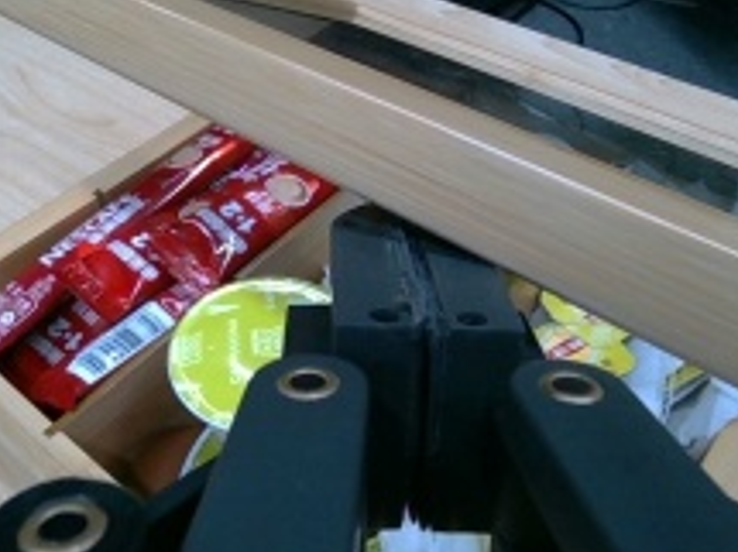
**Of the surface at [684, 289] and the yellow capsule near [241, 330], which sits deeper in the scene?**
It's the yellow capsule near [241, 330].

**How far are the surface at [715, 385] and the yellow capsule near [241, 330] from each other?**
approx 5.1 inches

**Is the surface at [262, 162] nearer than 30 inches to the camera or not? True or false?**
True

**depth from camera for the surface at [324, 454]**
It's about 2.5 inches away.

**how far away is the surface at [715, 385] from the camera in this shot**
Depth: 8.2 inches.

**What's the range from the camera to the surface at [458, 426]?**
That's 3.1 inches.

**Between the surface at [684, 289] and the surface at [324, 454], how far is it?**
Around 1.5 inches, point to point.

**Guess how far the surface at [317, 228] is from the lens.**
Approximately 10.3 inches.

